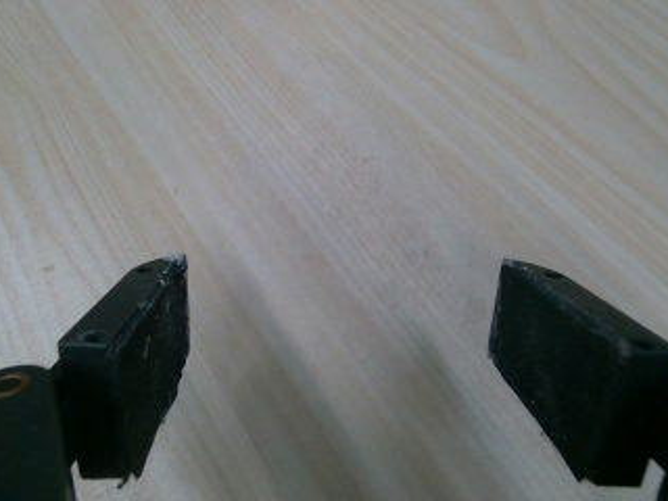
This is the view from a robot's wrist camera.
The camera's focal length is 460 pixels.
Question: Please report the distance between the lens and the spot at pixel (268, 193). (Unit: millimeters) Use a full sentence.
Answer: The spot at pixel (268, 193) is at a depth of 144 millimeters.

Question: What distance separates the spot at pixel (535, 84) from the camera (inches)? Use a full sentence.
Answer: The camera is separated from the spot at pixel (535, 84) by 6.6 inches.

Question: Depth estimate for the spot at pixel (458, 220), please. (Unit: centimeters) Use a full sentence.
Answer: The depth of the spot at pixel (458, 220) is 14.5 centimeters.

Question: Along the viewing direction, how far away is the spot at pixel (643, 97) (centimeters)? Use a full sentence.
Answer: Seen from the camera, the spot at pixel (643, 97) lies at a depth of 16.7 centimeters.

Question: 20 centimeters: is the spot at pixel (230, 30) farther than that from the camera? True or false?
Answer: False.

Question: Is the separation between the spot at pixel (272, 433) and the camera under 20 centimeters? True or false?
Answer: True.

